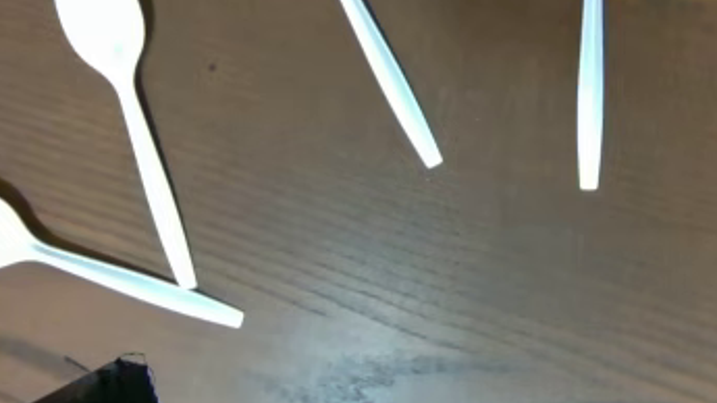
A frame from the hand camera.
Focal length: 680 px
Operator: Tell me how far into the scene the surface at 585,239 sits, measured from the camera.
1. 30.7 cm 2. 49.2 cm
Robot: 1
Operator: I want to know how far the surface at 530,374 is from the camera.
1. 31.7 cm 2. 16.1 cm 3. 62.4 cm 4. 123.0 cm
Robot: 1
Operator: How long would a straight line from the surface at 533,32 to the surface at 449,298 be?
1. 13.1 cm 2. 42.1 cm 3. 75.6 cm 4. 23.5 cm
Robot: 1
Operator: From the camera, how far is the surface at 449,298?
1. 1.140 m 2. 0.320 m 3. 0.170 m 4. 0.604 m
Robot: 2
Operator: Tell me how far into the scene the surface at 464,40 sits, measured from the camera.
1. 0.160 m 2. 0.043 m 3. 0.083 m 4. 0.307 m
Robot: 4
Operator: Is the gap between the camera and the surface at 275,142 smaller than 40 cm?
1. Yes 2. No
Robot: 1
